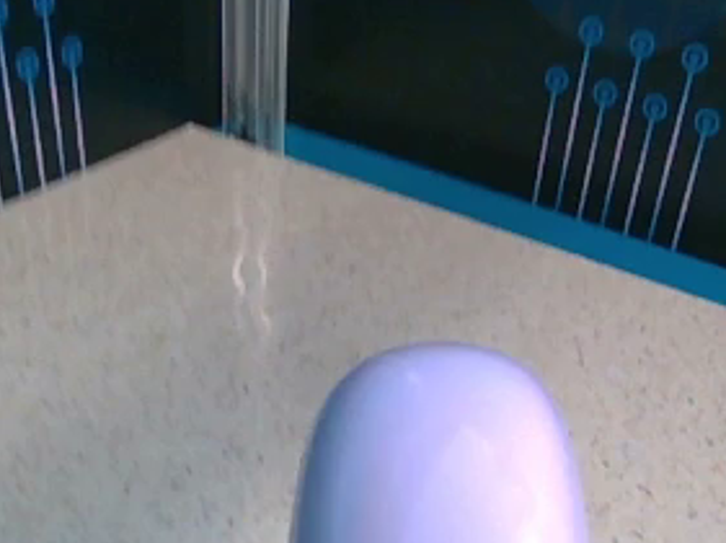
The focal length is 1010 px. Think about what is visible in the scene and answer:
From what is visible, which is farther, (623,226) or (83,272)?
(623,226)

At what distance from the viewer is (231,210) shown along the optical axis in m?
0.698

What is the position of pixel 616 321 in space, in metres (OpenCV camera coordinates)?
(0.155, 0.031, 0.604)

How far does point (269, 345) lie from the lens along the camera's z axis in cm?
56.0

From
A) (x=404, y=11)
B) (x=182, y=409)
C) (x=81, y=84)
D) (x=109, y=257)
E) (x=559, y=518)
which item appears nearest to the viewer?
(x=559, y=518)

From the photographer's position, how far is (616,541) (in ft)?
1.443

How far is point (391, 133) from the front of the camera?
0.809 meters

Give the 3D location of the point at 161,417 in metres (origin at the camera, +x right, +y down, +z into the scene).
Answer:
(-0.099, 0.072, 0.500)

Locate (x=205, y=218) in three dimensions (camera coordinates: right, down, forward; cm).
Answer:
(-10.4, -3.5, 68.4)

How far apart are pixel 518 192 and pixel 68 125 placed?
32.6 cm

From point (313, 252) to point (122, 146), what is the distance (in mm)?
199

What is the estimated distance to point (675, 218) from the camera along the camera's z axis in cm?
70.0

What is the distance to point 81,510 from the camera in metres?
0.440

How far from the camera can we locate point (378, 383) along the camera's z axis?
0.068 metres

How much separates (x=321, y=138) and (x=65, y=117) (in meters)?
0.217

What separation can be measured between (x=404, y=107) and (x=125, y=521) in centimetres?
44.8

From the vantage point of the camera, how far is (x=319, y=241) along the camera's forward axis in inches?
26.35

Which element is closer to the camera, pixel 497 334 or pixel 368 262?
pixel 497 334

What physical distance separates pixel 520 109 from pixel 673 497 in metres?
0.352

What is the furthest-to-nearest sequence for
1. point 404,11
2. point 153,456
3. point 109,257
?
point 404,11, point 109,257, point 153,456

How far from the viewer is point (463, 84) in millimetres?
755

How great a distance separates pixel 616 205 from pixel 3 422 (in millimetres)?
441

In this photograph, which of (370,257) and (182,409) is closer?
(182,409)
